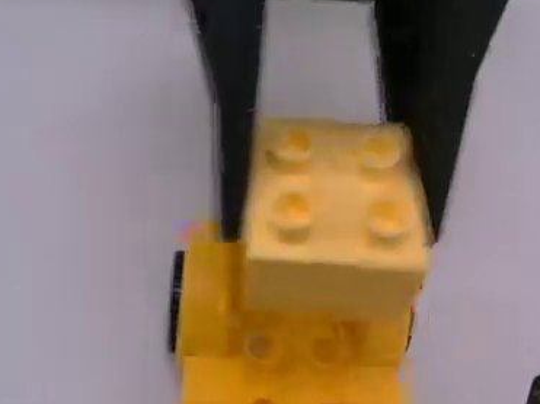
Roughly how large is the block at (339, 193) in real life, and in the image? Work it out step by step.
Physical size ≈ 3.9 cm
Opposite edges: (331, 312), (344, 124)
Apparent size = √((344 - 331)² + (312 - 124)²) = 188 px
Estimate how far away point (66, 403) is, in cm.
14.6
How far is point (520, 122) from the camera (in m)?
0.237
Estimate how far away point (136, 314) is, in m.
0.163
